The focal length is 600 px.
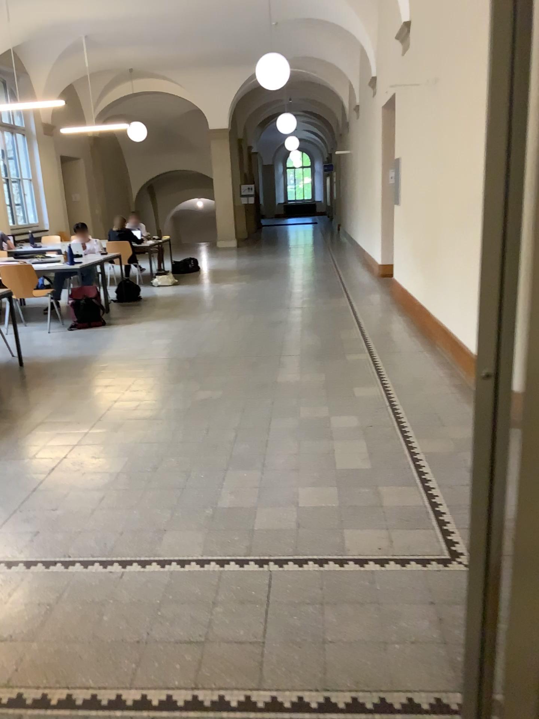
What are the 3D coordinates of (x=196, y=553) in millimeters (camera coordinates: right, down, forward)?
(-305, 858, 2543)

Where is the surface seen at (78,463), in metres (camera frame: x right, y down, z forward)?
(-1.10, 0.65, 3.46)

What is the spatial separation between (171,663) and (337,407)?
2459 millimetres

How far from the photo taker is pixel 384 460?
335 centimetres

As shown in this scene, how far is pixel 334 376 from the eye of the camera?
15.8 feet

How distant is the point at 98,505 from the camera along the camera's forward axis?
2977mm

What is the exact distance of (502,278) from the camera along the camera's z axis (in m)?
1.09

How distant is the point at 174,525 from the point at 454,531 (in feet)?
4.13

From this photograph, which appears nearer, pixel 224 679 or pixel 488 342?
pixel 488 342

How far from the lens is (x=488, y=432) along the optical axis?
1.20m

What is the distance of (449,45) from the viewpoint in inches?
186

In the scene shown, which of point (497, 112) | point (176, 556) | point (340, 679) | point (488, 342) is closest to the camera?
point (497, 112)

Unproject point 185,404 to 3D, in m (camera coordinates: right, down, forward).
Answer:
(-0.61, 0.39, 4.36)

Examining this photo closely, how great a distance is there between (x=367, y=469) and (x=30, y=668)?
6.23 feet

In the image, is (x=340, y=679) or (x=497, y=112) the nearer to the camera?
(x=497, y=112)

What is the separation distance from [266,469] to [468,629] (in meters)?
2.06

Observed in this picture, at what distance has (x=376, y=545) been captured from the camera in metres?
2.55

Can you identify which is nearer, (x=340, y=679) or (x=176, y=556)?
(x=340, y=679)

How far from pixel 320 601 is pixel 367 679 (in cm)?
39

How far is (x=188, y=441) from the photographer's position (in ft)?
12.2

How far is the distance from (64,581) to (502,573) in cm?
184

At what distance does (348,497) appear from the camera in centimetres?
297

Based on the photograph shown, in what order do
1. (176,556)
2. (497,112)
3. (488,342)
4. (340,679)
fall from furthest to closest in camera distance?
(176,556)
(340,679)
(488,342)
(497,112)
